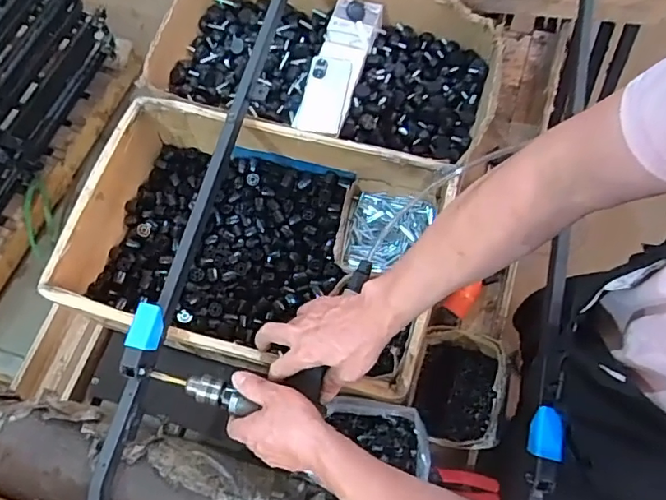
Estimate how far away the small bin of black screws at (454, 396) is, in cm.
80.5
